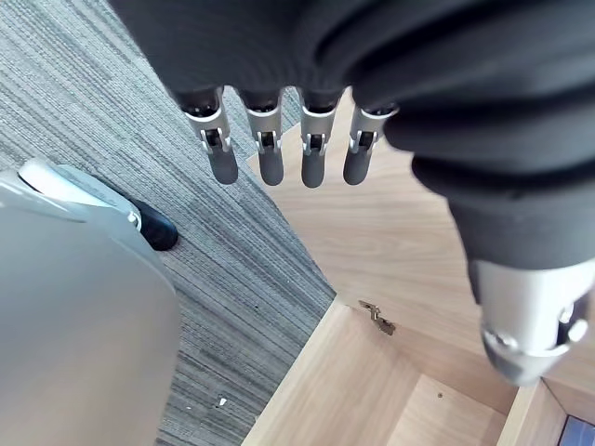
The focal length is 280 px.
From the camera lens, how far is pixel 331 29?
43mm

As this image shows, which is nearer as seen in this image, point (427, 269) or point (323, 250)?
point (427, 269)

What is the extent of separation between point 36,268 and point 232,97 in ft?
2.00

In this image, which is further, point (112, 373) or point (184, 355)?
point (184, 355)

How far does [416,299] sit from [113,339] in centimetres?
42.3

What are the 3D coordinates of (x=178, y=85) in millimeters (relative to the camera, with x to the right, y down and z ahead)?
(-30, -35, 67)

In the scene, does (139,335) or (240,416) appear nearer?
(139,335)

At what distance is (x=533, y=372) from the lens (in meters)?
0.07

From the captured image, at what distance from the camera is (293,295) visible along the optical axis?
714 millimetres

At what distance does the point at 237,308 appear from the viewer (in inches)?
25.38

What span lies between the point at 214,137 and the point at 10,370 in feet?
0.39

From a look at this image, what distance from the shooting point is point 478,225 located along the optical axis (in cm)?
4.7

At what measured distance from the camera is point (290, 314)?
0.71m

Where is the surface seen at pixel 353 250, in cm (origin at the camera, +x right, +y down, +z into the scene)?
(8.4, 3.3, 50.1)

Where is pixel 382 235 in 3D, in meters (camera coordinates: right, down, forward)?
(0.110, 0.005, 0.408)

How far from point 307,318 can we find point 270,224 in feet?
0.87

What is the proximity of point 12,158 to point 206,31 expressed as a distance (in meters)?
0.63

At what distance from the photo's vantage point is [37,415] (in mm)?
105

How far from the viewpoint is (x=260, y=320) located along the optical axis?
672 millimetres

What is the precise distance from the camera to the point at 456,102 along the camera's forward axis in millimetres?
43

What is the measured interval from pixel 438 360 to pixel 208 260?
549mm

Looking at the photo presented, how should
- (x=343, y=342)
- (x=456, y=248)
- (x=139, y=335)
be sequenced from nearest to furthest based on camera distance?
(x=139, y=335) < (x=456, y=248) < (x=343, y=342)

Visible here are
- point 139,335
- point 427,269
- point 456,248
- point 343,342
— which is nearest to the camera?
point 139,335
